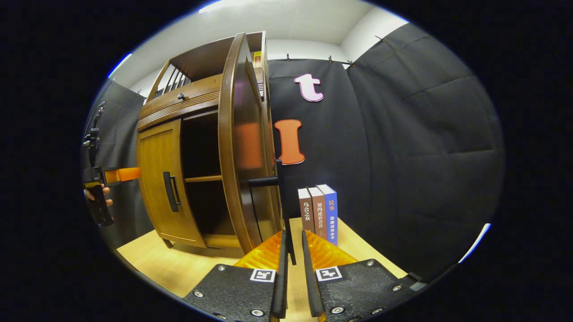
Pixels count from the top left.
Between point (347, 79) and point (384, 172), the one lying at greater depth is point (347, 79).
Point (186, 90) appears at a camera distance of 35.3 centimetres.
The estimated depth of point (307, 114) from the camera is 90.9 centimetres.
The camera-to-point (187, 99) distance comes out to 35.4 centimetres.
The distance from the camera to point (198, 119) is 39.7 centimetres.
